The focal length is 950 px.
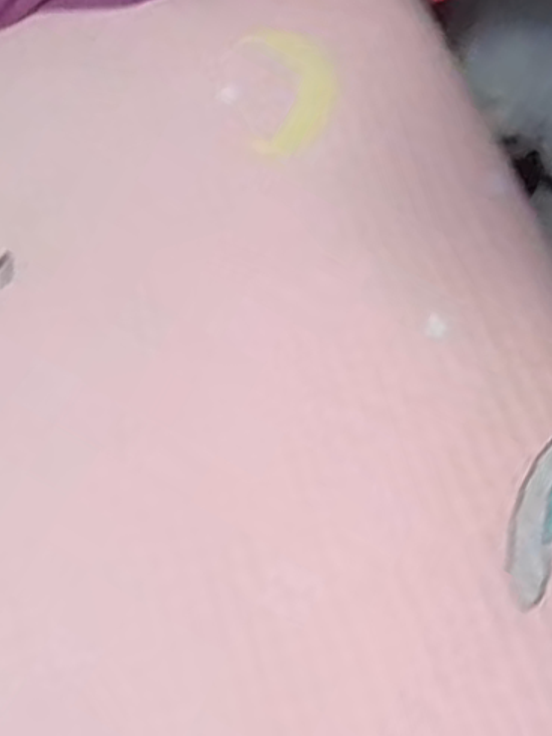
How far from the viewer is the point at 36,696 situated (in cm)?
43.9

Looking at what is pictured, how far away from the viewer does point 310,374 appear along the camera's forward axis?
1.553 feet

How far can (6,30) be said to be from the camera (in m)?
0.530

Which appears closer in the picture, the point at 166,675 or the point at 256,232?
the point at 166,675

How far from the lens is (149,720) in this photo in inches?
17.26

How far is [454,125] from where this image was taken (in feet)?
1.642

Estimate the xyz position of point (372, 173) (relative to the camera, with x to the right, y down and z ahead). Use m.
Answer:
(0.051, -0.103, 0.496)

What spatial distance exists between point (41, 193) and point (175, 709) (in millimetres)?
262

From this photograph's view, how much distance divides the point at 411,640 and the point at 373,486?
6.6 cm

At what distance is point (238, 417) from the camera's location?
1.545ft

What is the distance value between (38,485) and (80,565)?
0.043 meters

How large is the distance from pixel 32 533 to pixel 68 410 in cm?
5.9

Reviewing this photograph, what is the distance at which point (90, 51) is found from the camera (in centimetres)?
52.0

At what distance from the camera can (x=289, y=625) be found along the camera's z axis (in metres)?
0.446

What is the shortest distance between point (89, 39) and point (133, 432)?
0.741 feet

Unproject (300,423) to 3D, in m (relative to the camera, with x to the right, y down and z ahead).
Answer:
(0.012, 0.025, 0.467)

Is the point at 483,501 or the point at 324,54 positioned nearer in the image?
the point at 483,501

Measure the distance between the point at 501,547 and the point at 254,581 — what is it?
0.112 m

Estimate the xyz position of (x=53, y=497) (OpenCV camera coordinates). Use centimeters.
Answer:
(-10.4, 5.9, 46.4)

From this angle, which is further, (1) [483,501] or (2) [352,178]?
(2) [352,178]

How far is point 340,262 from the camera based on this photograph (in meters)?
0.486
